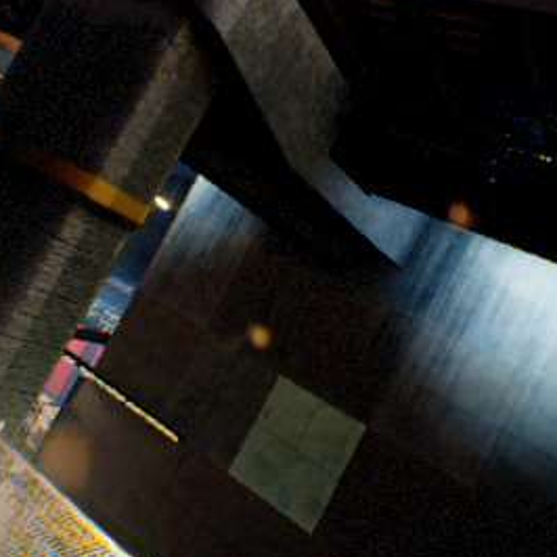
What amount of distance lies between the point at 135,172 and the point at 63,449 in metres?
13.8

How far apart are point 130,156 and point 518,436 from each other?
1047cm

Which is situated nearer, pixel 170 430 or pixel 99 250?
pixel 99 250

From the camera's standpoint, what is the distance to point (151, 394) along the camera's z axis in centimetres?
2055

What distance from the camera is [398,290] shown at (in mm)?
17476

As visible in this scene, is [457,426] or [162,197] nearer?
[457,426]

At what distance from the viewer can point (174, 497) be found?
19057 millimetres

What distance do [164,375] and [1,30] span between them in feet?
36.2

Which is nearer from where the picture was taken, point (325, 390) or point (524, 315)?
point (524, 315)

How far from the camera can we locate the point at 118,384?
19.2 metres

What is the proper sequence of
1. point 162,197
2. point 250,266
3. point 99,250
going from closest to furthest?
1. point 99,250
2. point 250,266
3. point 162,197

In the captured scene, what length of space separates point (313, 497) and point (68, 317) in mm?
8898

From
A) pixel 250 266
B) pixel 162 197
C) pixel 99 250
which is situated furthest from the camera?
pixel 162 197

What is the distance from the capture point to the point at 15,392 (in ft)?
35.2

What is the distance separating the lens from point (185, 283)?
21.2 m

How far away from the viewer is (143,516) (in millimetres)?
19397

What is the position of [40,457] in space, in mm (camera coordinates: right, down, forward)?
(-7721, 5953, 22944)

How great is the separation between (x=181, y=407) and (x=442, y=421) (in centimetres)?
788

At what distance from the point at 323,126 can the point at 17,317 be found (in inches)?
250

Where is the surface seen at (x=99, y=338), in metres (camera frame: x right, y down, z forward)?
(-6.00, 2.09, 23.61)

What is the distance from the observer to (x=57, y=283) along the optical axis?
10.5 m

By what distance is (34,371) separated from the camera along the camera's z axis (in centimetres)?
1085

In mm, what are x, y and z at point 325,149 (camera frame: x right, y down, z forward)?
(967, -2499, 13140)
